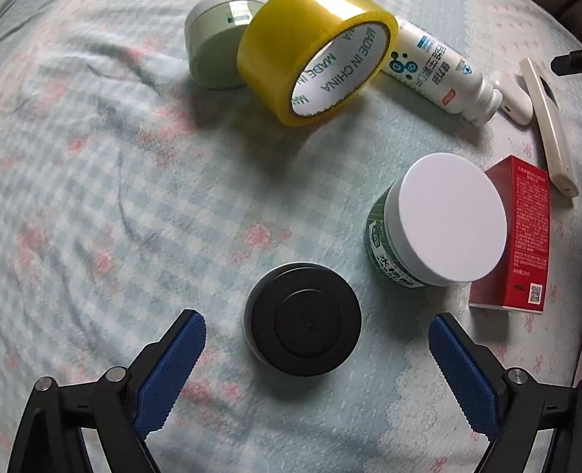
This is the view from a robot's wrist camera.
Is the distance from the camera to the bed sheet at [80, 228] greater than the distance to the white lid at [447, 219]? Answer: Yes.
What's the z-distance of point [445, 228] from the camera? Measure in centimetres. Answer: 12.5
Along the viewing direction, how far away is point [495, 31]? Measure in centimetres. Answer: 23.6
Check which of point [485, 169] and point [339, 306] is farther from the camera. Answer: point [485, 169]
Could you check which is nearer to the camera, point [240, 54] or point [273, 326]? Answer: point [273, 326]
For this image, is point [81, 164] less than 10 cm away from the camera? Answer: No.
